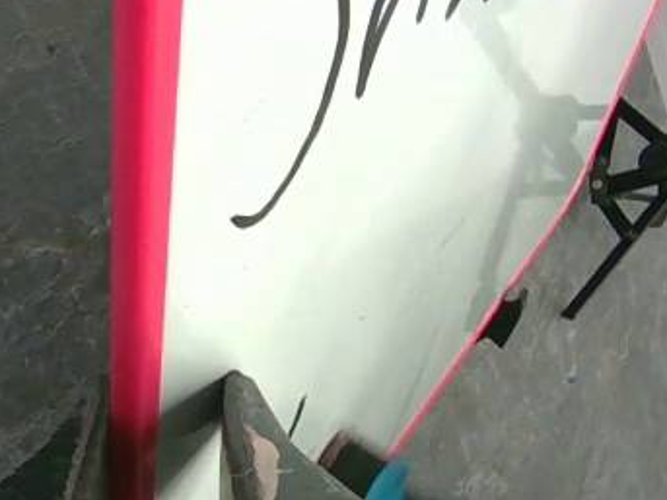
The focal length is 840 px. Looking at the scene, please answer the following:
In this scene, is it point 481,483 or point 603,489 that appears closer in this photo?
point 481,483

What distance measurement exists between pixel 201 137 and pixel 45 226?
18.2 cm

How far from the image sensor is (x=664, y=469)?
0.625 m

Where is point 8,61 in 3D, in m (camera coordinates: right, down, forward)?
(-0.109, -0.064, 0.270)

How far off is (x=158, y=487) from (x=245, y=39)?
7.4 cm

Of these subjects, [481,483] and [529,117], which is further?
[481,483]

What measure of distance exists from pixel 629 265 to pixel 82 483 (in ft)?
1.975

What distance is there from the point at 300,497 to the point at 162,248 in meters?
0.036

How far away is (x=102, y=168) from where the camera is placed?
11.51 inches

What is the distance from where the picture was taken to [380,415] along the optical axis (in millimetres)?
257

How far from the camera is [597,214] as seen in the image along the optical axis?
622 millimetres

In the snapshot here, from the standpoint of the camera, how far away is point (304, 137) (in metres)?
0.130

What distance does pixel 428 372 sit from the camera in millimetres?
293

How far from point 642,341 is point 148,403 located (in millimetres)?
575

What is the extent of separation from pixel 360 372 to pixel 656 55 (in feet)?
2.196

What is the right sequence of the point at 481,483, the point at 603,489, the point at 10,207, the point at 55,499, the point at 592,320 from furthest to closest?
1. the point at 592,320
2. the point at 603,489
3. the point at 481,483
4. the point at 10,207
5. the point at 55,499

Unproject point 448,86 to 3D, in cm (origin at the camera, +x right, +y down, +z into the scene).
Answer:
(2.3, -3.4, 18.6)

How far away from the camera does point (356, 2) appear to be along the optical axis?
12.9cm

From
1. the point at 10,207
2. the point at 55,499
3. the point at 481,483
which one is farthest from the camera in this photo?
the point at 481,483

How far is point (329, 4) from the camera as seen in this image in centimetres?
12.1

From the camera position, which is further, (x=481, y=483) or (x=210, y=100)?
(x=481, y=483)

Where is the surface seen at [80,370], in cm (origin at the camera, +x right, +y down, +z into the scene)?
(-8.4, 4.0, 26.8)

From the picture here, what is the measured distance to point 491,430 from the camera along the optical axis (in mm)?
457
